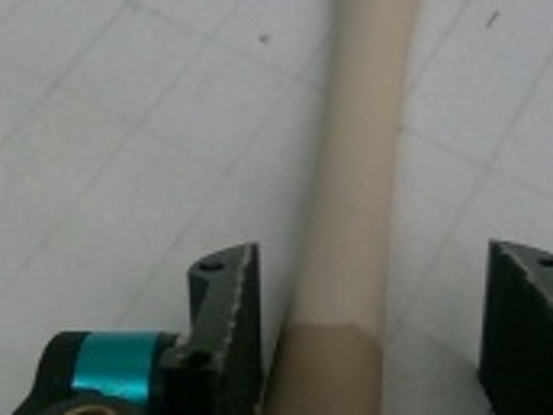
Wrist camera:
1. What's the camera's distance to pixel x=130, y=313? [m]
0.113 m
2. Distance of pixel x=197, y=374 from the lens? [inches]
2.6 in
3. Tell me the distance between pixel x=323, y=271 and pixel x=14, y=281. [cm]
5.4 cm
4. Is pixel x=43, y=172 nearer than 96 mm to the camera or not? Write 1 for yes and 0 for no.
0
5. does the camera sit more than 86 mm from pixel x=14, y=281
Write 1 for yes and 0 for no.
1
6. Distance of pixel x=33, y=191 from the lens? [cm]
12.5 cm
